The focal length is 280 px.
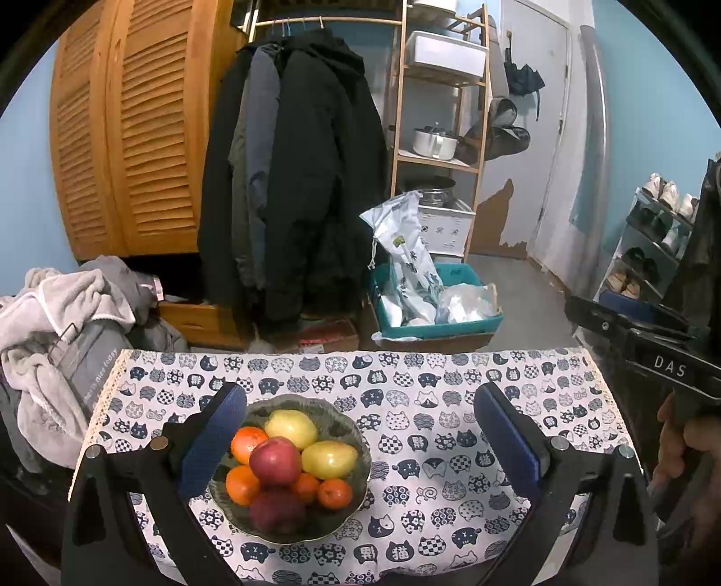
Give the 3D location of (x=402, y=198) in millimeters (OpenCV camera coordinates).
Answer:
(112, -269, 663)

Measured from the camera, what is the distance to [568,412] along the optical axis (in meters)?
0.44

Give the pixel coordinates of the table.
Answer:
[451, 405]

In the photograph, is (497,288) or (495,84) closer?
(495,84)

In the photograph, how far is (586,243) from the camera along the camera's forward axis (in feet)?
3.89

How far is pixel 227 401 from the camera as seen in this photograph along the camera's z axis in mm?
92

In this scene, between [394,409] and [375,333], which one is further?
[375,333]

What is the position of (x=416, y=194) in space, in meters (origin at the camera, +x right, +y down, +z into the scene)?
(0.159, -0.301, 0.703)

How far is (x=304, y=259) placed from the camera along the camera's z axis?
0.66 metres

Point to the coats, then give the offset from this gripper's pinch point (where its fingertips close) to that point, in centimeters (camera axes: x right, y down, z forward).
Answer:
(311, 180), offset (-10.2, -30.4, 42.3)

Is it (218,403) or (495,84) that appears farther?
(495,84)

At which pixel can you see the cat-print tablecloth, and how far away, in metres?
(451,473), 0.361 metres

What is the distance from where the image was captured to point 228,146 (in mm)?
510

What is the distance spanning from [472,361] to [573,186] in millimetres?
1667

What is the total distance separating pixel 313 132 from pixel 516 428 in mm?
625

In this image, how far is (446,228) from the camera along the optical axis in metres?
0.84

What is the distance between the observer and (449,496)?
328mm

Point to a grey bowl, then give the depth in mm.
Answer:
(330,521), 284 mm

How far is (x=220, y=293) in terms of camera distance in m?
0.69

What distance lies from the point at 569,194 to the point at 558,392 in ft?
5.23

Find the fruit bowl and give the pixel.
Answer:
(346,424)

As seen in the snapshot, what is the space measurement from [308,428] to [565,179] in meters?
2.03
